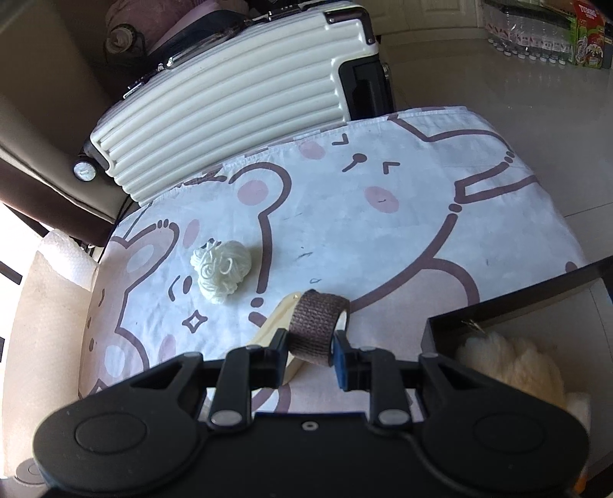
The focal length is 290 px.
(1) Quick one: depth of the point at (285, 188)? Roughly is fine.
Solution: 36 centimetres
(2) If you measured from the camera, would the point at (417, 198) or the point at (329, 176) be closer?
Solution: The point at (417, 198)
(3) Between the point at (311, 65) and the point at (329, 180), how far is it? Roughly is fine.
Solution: 17 centimetres
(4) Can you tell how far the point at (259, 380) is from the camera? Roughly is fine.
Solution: 9 centimetres
